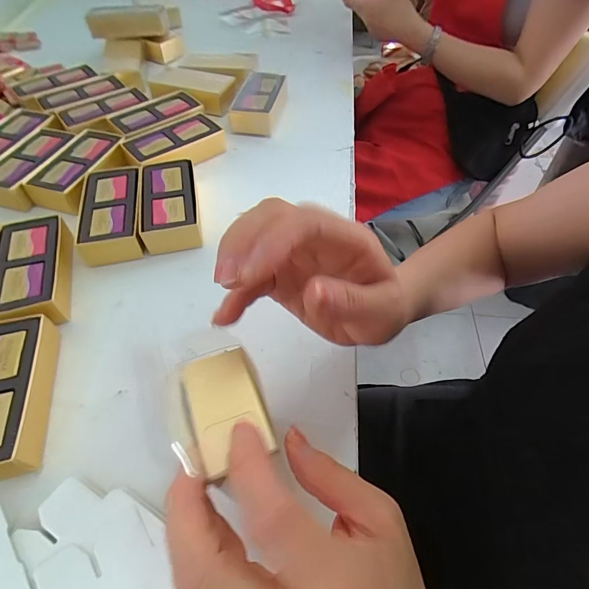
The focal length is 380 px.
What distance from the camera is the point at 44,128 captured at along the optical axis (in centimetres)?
47.6

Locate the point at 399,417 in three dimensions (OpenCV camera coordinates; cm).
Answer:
(13.0, 15.2, 46.5)

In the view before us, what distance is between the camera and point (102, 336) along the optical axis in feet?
1.069

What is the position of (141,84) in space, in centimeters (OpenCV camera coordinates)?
(-23.5, -32.3, 57.7)

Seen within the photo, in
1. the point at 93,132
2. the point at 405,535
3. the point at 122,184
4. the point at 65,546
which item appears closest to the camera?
the point at 405,535

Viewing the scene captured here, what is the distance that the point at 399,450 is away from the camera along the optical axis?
0.431 m

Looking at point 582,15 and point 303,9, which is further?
point 303,9

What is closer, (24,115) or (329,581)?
(329,581)

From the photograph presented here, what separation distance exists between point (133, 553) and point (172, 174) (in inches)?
13.71

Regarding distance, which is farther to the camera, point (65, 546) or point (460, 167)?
point (460, 167)

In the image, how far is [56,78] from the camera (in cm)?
54.1

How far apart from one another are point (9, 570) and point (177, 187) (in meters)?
0.333

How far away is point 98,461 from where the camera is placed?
0.865 ft

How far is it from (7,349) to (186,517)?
23.6 centimetres

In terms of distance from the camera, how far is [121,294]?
354 millimetres

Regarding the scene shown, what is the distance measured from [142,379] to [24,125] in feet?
1.337

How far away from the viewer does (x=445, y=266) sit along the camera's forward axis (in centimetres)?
30.3

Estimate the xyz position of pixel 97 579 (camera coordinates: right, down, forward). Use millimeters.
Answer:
(-111, 161, 212)

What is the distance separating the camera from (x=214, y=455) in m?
0.159

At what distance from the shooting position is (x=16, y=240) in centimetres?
35.5

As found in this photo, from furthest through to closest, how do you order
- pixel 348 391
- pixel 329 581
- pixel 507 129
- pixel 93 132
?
pixel 507 129 → pixel 93 132 → pixel 348 391 → pixel 329 581

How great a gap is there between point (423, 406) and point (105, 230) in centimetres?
40.8

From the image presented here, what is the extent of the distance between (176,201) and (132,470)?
10.06 inches
